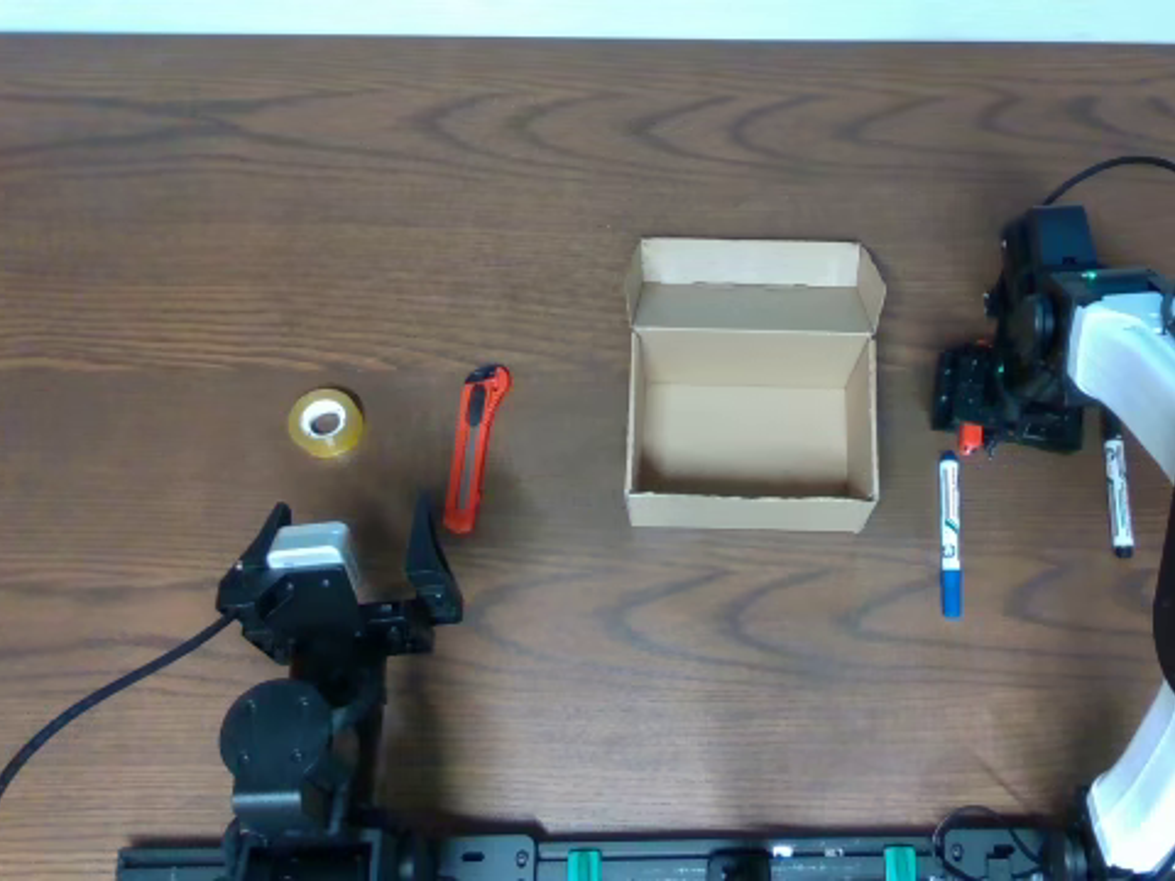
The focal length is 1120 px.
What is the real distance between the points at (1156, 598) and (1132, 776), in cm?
15.3
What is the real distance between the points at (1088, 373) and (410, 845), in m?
0.505
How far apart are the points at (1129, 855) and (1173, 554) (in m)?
0.235
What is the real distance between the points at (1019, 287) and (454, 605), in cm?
44.2
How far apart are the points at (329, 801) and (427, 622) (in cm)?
14.9
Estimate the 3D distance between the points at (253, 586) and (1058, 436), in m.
0.578
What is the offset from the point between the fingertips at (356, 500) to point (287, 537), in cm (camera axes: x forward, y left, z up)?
-0.5, 4.4, -2.4
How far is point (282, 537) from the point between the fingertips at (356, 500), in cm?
5.3
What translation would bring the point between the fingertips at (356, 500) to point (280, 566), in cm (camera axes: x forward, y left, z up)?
-1.0, 4.7, -4.3
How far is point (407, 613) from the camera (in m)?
0.677
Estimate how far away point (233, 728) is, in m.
0.575
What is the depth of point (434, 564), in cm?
69.2
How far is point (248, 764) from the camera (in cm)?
56.7
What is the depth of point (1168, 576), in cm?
53.2
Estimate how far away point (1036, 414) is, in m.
0.822
